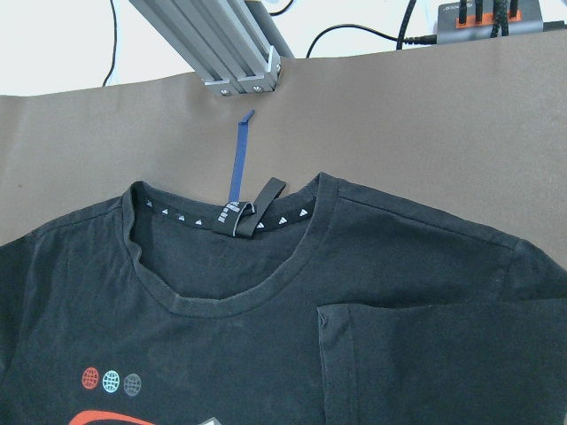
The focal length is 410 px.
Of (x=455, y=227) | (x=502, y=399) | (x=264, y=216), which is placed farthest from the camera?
(x=264, y=216)

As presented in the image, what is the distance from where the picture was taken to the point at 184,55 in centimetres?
33.1

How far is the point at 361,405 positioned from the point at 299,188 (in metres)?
0.169

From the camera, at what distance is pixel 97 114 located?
17.65 inches

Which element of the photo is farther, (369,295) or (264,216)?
(264,216)

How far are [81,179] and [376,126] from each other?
0.308 m

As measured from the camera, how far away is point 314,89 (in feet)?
1.181

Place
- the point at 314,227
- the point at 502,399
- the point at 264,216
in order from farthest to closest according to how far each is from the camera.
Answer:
the point at 264,216, the point at 314,227, the point at 502,399

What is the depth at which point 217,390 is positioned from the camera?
1.040 ft

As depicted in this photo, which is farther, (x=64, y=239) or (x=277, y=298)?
(x=64, y=239)

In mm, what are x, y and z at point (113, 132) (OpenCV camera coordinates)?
(-180, -83, 433)

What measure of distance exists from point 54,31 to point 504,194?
0.737 m

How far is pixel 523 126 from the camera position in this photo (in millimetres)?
294

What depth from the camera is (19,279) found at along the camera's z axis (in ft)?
1.380

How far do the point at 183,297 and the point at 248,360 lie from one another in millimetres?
79

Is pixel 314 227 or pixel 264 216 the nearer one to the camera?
pixel 314 227

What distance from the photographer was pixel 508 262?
0.269 metres

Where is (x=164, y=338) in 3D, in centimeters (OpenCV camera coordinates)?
(-10.1, 10.7, 34.4)

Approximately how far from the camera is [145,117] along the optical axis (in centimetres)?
42.3

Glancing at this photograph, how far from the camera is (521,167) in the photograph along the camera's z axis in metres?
0.288

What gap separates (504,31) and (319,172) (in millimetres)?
191

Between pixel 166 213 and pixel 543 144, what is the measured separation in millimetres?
309

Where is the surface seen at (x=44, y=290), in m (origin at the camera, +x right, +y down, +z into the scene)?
(-0.238, 0.079, 0.406)
